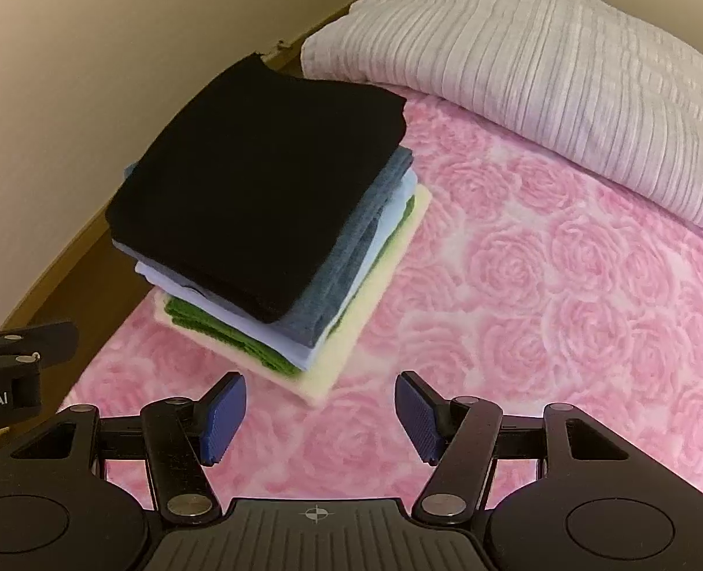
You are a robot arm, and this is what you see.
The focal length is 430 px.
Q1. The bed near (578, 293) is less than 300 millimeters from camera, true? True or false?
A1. false

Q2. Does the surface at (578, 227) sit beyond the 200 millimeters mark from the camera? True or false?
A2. true

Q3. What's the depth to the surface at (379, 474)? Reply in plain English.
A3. The distance from the camera to the surface at (379, 474) is 416 millimeters.

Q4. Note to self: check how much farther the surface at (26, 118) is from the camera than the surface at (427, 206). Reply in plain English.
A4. The range offset of the surface at (26, 118) beyond the surface at (427, 206) is 267 millimeters.

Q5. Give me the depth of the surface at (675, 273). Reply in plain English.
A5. The surface at (675, 273) appears at a camera distance of 525 millimeters.

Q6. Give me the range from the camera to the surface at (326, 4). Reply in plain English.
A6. Seen from the camera, the surface at (326, 4) lies at a depth of 1731 millimeters.

